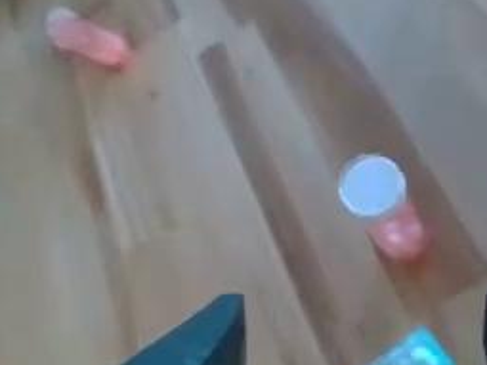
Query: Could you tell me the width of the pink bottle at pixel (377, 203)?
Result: Approx. 20 mm
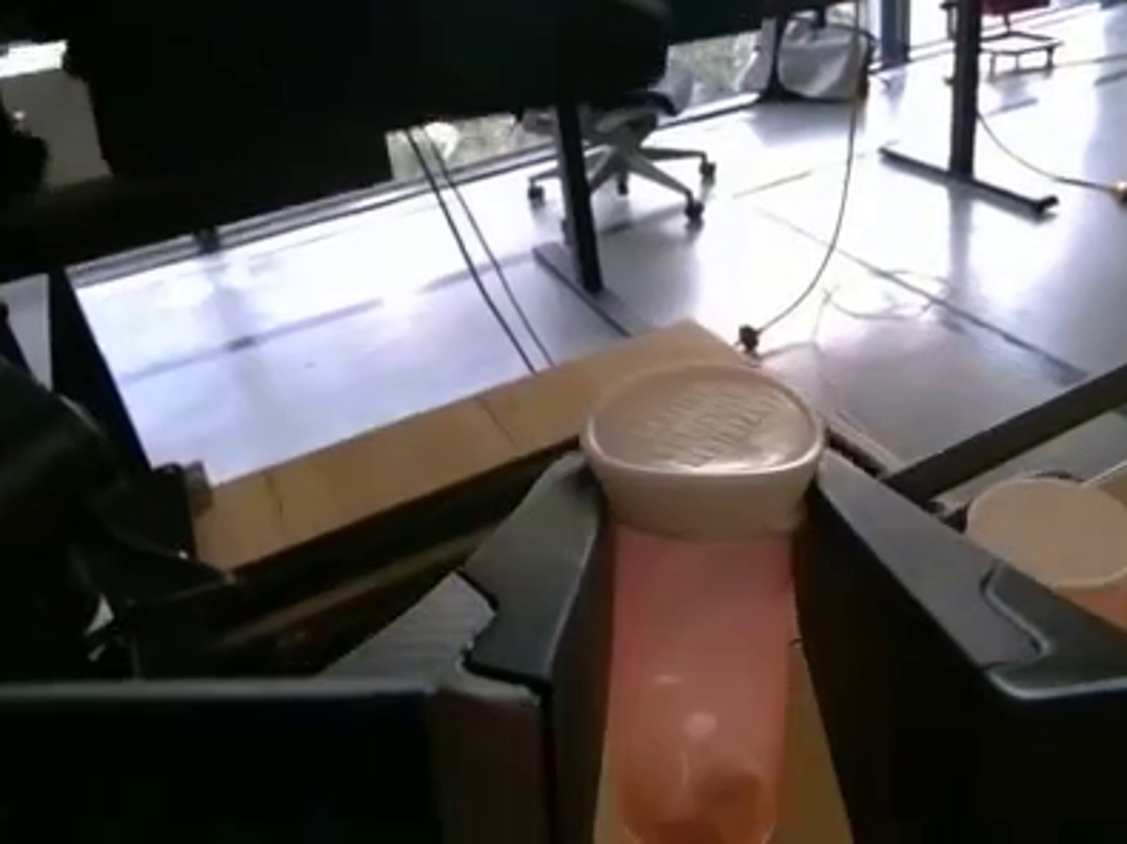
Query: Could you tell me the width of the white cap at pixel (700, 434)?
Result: Approx. 24 mm
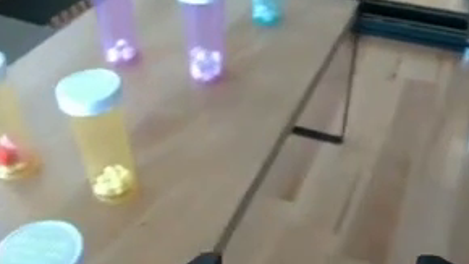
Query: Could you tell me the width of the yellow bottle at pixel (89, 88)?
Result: Approx. 22 mm
